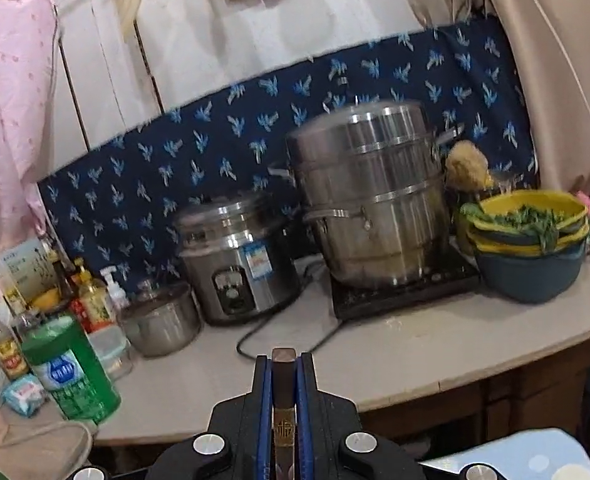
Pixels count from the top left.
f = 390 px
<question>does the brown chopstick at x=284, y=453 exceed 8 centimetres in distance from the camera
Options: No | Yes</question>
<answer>Yes</answer>
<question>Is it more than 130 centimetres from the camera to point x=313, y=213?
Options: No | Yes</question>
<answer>No</answer>
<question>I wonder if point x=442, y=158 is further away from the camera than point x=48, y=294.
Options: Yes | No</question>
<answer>No</answer>
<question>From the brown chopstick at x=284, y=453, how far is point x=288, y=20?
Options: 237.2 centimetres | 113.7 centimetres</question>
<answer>113.7 centimetres</answer>
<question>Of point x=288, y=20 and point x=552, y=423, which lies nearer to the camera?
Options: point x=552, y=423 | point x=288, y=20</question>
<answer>point x=552, y=423</answer>
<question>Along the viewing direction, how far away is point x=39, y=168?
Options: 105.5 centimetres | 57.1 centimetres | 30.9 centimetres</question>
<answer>105.5 centimetres</answer>
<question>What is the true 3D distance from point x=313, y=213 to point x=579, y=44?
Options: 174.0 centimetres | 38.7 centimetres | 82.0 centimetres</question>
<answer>82.0 centimetres</answer>
